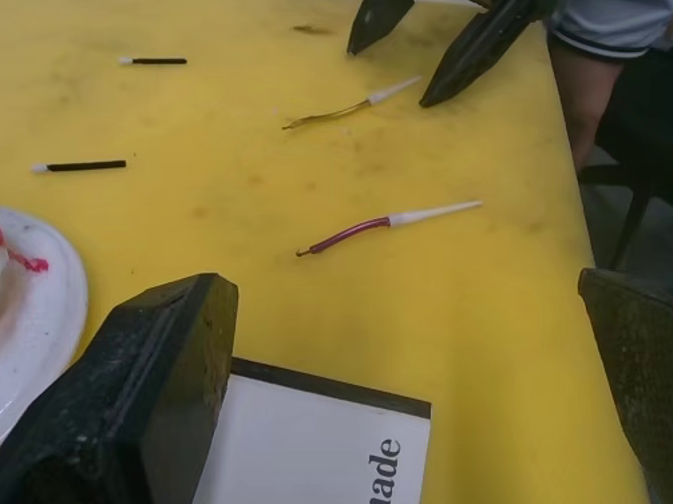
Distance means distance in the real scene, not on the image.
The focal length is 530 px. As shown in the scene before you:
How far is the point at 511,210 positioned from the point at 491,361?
8.0cm

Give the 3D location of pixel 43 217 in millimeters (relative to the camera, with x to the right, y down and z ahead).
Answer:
(-119, -14, 216)

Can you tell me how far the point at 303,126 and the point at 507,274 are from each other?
0.13 m

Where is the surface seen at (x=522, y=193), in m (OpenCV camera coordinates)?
(0.085, -0.027, 0.236)

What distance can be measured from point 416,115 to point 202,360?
0.23 metres

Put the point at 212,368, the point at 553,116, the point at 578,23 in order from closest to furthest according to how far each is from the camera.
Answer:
the point at 212,368 → the point at 553,116 → the point at 578,23

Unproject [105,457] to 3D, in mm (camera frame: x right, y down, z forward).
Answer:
(-25, 22, 57)

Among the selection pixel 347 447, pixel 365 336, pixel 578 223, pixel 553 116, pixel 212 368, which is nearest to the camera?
pixel 212 368

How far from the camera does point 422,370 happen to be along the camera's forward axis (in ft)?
0.57

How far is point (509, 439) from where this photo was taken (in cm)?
15.8

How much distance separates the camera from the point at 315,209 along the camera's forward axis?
0.22m

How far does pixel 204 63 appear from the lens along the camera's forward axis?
31.0 centimetres

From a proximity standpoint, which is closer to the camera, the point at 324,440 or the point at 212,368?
the point at 212,368

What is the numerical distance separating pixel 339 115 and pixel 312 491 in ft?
0.63

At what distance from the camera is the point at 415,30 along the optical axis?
1.150 ft

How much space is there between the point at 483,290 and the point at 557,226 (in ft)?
0.17

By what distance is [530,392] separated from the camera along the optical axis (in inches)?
6.62

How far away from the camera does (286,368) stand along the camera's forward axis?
173 mm

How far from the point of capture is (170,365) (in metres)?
0.07

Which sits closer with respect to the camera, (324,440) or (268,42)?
(324,440)

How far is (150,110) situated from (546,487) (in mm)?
243

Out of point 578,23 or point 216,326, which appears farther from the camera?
point 578,23

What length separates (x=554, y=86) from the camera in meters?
0.30
